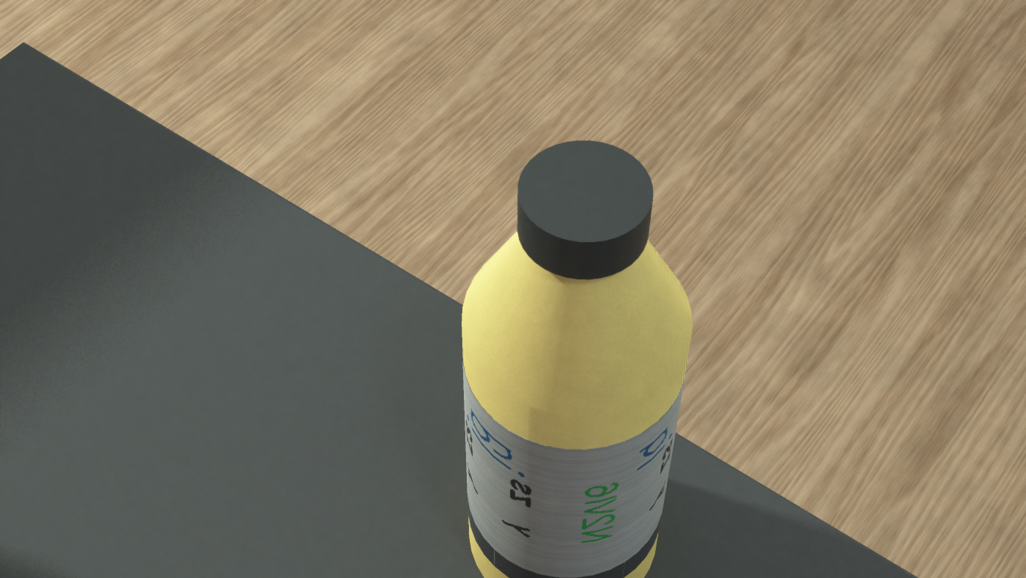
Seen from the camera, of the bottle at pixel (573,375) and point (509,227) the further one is point (509,227).
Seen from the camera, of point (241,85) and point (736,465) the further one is point (241,85).
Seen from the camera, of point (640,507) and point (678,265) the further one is point (678,265).
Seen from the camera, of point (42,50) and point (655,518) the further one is point (42,50).
